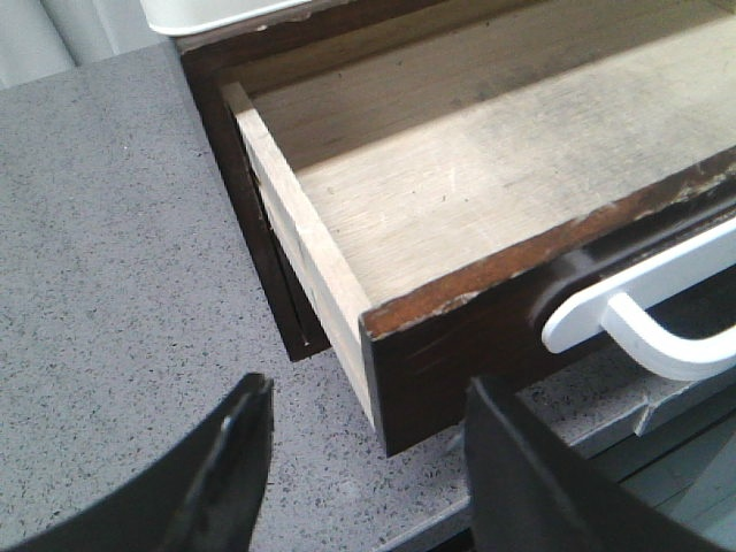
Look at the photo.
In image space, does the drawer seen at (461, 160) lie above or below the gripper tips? above
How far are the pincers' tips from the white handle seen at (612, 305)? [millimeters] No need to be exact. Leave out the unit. 93
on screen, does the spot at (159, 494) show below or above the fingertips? below
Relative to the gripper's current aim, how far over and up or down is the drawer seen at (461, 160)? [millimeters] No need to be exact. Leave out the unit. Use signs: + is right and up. (+50, +15)
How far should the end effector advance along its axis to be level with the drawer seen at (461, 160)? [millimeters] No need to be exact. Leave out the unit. 187
